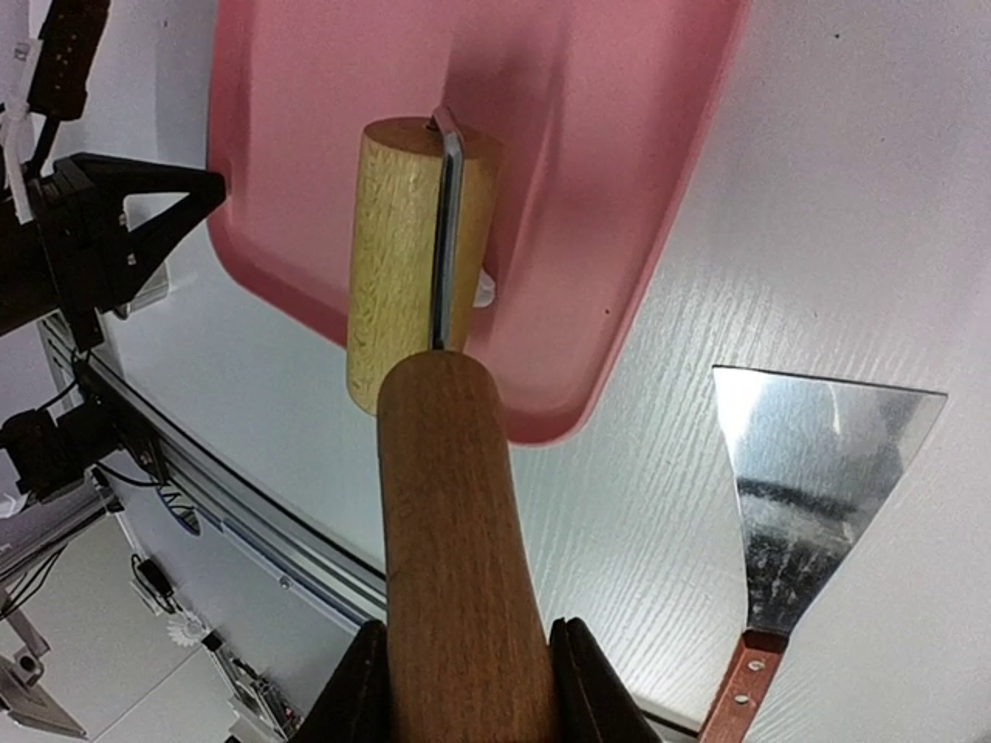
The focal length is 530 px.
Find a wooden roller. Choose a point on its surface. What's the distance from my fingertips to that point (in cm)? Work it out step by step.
Where the fingertips would meet: at (496, 639), depth ≈ 9.4 cm
Wooden roller: at (469, 657), depth ≈ 7.1 cm
Forward = object depth - fingertip depth = 7.1 - 9.4 = -2.3 cm
Right of the fingertips ≈ -0.4 cm
Down from the fingertips ≈ -1.0 cm
Distance = sqrt(forward^2 + right^2 + down^2) = sqrt((-2.3)^2 + (-0.4)^2 + (-1.0)^2) = 2.5 cm
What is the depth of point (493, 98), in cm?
16.5
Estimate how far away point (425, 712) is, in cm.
6.5
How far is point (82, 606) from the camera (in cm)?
111.7
